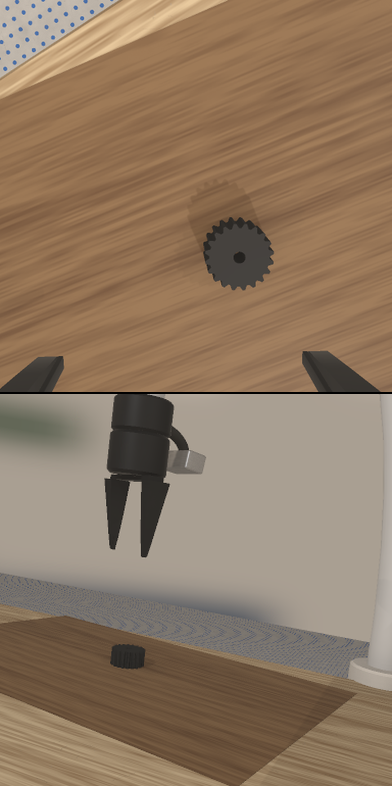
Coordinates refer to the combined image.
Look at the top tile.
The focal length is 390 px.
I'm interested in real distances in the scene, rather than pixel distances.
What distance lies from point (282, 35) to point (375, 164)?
97 mm

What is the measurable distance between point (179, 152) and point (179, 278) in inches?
3.21

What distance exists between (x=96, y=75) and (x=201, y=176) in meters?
0.09

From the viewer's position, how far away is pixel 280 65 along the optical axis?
0.767ft

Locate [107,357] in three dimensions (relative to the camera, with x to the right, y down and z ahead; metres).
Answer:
(-0.059, 0.108, 0.256)

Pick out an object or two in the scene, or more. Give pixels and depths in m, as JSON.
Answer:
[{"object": "gear", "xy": [241, 263], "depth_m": 0.229}]

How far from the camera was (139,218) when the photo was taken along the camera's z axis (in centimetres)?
24.4

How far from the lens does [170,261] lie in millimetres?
248

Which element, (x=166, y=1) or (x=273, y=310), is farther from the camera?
(x=273, y=310)

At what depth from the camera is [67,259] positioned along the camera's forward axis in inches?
9.67

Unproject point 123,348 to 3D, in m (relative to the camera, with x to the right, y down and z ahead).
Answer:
(-0.048, 0.101, 0.255)

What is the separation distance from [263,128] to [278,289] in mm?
104

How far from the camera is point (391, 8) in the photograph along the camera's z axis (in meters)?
0.23

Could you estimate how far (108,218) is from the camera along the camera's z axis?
0.796 feet

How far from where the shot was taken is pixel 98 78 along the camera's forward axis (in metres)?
0.23

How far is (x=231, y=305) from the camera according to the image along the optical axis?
25.4 cm
